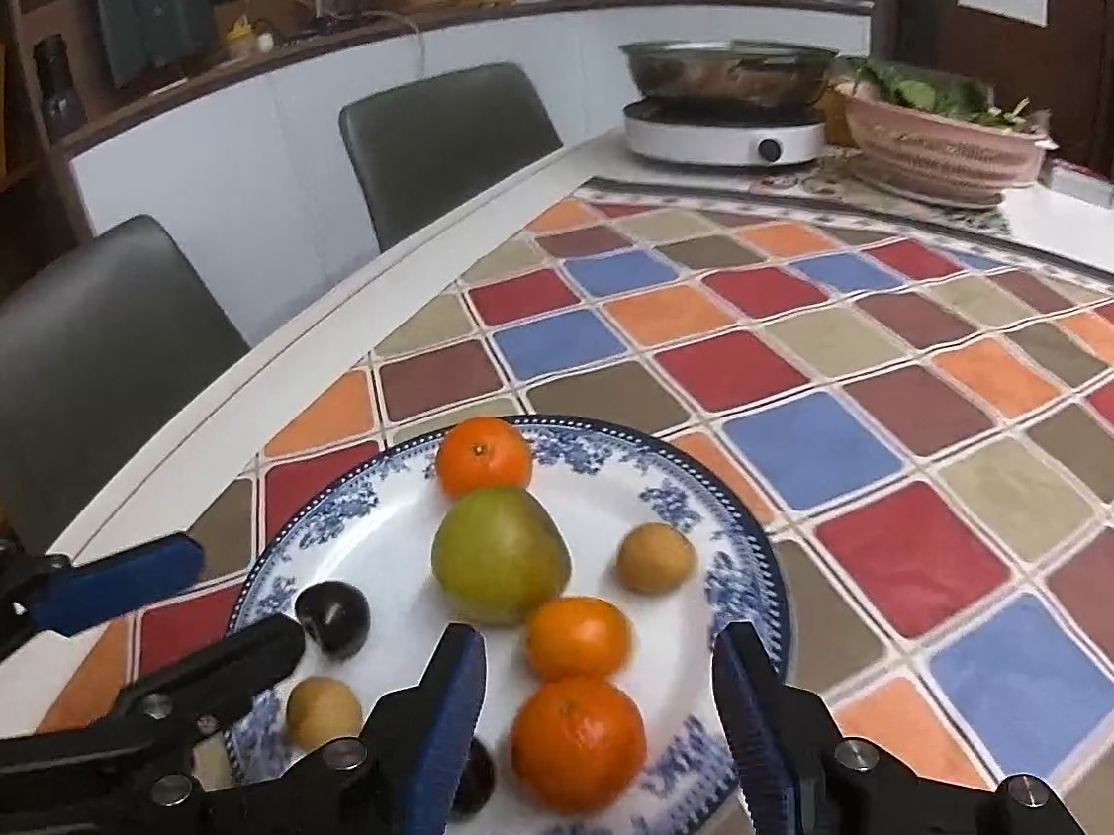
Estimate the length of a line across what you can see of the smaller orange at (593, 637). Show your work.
True span ≈ 3.5 cm
Edges: (524, 641), (633, 635)
Span in the image = √((633 − 524)² + (641 − 635)²) = 109 px
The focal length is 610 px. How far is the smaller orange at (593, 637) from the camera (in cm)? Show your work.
Distance from the camera = focal length × true span ÷ span in the image = 610 × 3.5 ÷ 109 = 19.6 cm
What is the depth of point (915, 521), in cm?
24.0
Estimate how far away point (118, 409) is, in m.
0.57
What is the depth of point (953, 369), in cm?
31.9
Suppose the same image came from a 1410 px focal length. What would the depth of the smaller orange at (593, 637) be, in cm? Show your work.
Distance from the camera = focal length × true span ÷ span in the image = 1410 × 3.5 ÷ 109 = 45.3 cm
